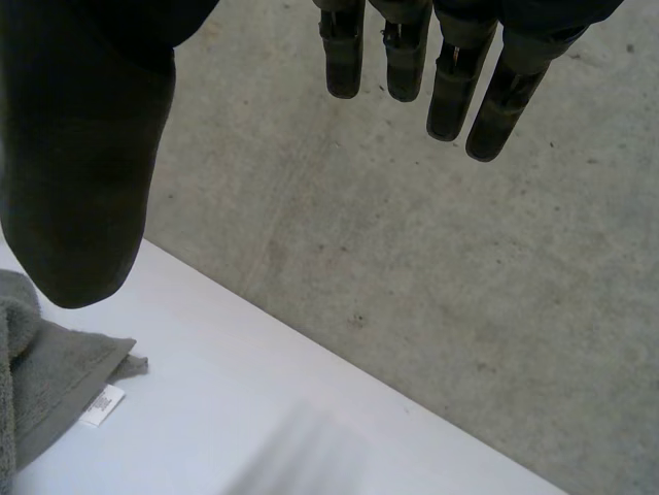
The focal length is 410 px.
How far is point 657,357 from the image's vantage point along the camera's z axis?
547 millimetres

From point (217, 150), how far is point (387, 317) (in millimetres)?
417

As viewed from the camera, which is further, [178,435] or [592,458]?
[592,458]

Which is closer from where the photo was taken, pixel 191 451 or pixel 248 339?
pixel 191 451

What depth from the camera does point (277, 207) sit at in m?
0.703

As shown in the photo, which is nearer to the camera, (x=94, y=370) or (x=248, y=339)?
(x=94, y=370)

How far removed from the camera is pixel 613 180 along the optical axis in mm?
544

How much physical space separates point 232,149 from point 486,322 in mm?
511

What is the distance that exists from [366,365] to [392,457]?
0.570 feet

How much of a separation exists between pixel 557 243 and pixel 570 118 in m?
0.174

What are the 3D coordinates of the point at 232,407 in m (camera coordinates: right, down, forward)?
(-0.111, 0.194, 0.479)

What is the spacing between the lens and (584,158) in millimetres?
552

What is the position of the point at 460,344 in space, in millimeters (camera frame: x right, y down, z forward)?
(209, 156, 628)

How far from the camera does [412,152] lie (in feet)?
2.061

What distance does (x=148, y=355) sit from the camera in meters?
0.491

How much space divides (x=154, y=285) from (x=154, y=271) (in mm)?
44

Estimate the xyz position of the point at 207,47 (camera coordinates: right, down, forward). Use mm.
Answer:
(-211, -349, 718)

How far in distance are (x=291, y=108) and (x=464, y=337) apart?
0.464 m

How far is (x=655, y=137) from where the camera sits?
0.523m

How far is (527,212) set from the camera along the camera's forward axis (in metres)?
0.582

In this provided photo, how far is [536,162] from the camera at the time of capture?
1.878 feet
